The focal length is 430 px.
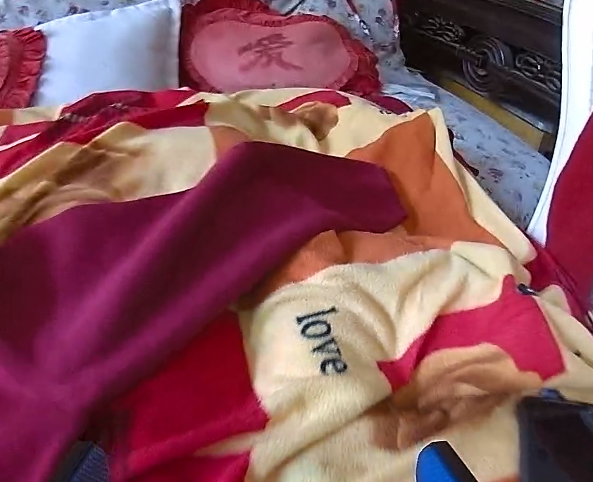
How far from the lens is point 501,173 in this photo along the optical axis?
0.644 m

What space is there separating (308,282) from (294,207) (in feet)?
0.237

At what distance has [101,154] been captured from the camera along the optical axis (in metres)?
0.368

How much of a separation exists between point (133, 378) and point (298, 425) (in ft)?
0.317

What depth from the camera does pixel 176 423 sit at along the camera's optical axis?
0.212 m

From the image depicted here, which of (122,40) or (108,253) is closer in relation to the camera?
(108,253)

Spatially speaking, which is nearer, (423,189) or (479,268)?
(479,268)

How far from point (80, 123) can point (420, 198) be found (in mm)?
404

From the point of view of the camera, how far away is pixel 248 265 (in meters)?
0.293

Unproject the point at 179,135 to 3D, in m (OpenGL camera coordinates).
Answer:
(-0.113, 0.108, -0.412)

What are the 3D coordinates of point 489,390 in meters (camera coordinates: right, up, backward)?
(0.127, -0.091, -0.249)

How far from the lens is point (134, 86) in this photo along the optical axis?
757 mm

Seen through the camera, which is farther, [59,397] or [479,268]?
[479,268]

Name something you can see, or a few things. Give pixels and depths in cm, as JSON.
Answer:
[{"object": "dark phone", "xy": [564, 461], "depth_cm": 21.8}]

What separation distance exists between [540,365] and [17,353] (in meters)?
0.325

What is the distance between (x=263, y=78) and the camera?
81.3cm

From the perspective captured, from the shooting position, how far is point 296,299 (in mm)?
295

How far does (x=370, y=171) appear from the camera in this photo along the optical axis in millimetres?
470
